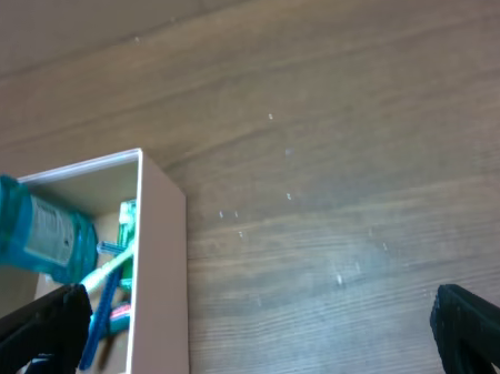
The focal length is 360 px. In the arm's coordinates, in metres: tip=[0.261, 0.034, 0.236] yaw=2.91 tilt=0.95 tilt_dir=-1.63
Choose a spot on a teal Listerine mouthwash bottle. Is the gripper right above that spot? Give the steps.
Teal Listerine mouthwash bottle: pixel (26, 234)
Where the gripper would land: (324, 348)
Offset right in the image ~ -0.247 m
Offset up in the image ~ 0.088 m
Image right, in the arm's axes = (cos(yaw), sin(yaw)) = (cos(2.91), sin(2.91)) = (-0.973, 0.230)
Image up, in the arm's axes = (-sin(yaw), cos(yaw)) = (-0.230, -0.973)
Move = offset right * image right + offset up * image up = -0.247 * (-0.973, 0.230) + 0.088 * (-0.230, -0.973) = (0.220, -0.142) m
New position = tip + move = (0.261, 0.034) + (0.220, -0.142) = (0.481, -0.108) m
Distance to move = sqrt(0.220**2 + (-0.142)**2) = 0.262 m
Lined up (within 0.02 m)? 0.262 >= 0.02, so no
